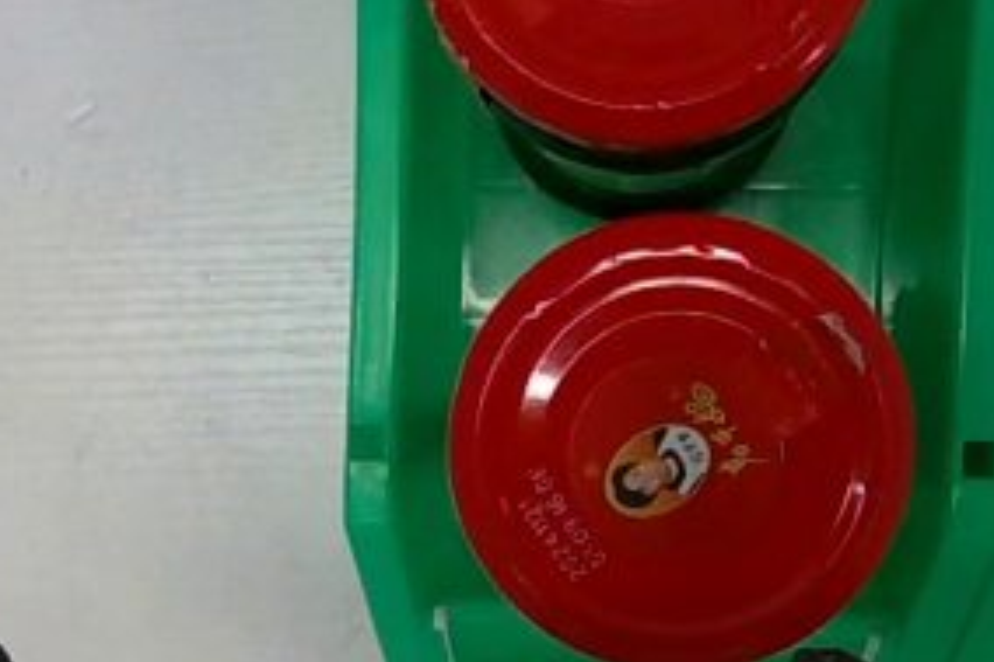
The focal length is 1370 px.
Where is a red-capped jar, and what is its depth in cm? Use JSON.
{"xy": [684, 408], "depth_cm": 19.2}
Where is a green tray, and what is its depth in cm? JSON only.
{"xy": [894, 166], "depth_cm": 29.7}
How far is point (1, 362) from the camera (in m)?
0.347
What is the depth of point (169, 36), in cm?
33.4
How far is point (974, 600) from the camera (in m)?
0.261
